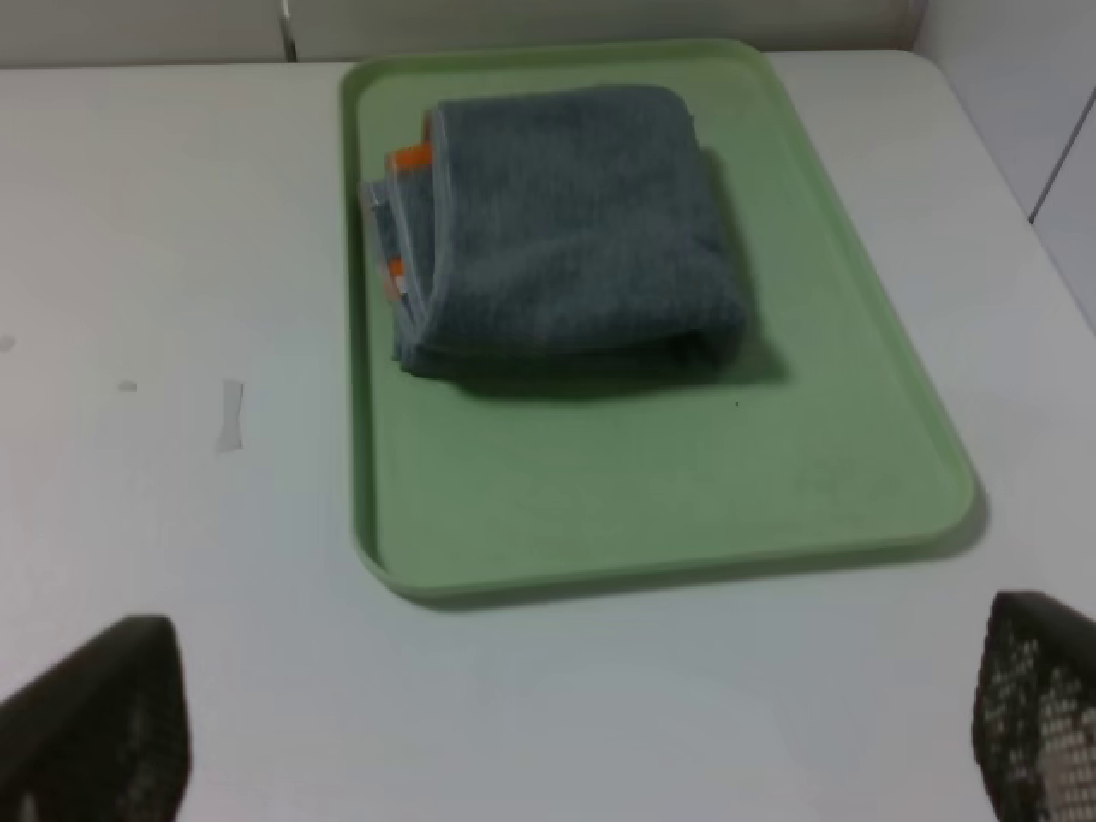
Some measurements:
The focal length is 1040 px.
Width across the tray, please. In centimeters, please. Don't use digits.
Twenty-six centimetres
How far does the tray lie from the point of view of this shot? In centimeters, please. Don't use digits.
Forty-six centimetres
